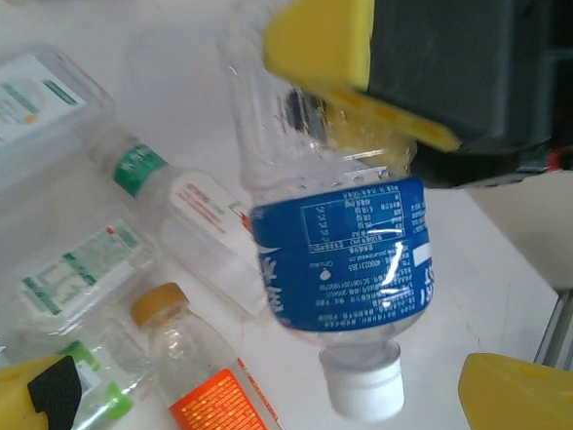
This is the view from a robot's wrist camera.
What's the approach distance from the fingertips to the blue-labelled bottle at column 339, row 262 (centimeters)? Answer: 3.6 cm
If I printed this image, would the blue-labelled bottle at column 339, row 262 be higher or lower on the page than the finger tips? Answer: Higher
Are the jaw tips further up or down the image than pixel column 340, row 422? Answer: Up
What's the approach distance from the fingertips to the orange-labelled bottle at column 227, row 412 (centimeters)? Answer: 9.3 cm
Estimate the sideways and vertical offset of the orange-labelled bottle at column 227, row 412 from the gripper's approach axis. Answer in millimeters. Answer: Left 23 mm; down 129 mm
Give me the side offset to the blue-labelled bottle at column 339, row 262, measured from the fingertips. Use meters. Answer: Right 0.023 m
